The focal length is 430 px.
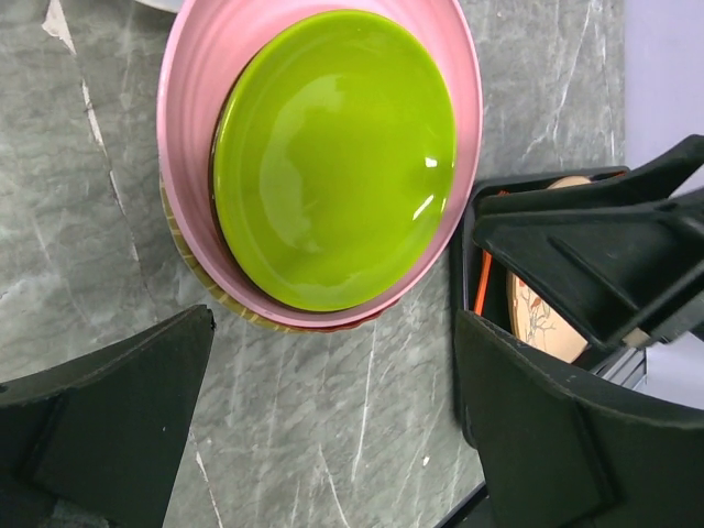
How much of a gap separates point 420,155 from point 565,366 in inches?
7.29

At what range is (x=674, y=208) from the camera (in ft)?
0.56

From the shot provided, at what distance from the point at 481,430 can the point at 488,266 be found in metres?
0.28

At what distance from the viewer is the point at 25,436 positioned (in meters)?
0.06

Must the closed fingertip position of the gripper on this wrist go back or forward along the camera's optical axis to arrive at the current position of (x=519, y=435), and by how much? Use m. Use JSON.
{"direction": "back", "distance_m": 0.058}

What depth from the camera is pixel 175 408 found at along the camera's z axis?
4.60 inches

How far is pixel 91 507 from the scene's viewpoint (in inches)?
3.20

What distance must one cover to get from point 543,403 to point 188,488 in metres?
0.23

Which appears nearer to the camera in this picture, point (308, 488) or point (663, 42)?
point (308, 488)

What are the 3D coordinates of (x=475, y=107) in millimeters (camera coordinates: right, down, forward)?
(79, -100, 269)

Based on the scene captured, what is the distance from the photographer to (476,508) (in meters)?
0.42

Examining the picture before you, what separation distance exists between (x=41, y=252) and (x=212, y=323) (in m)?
0.10

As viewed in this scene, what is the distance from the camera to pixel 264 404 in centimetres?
27.1

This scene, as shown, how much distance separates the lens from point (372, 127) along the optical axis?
23.3cm

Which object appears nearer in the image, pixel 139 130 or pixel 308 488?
pixel 139 130

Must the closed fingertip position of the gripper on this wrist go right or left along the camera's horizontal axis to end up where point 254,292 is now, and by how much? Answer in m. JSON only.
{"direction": "left", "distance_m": 0.041}

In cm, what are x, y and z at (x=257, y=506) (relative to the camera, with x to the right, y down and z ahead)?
(-6.0, 15.5, 27.6)

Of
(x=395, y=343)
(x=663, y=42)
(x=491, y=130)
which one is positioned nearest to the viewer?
(x=395, y=343)

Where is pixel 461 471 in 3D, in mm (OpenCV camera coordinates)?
(106, 196, 409)

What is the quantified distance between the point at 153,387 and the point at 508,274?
358mm

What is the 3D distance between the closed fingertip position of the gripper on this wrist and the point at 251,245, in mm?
72

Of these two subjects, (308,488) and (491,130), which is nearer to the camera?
(308,488)

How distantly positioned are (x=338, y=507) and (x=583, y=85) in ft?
1.61

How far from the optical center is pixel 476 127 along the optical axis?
0.27 metres

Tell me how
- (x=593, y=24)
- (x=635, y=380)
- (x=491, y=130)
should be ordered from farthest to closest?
(x=635, y=380), (x=593, y=24), (x=491, y=130)

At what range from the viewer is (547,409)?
0.08 metres

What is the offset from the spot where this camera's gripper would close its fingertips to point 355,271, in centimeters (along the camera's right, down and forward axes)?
(0.9, -1.5, 10.3)
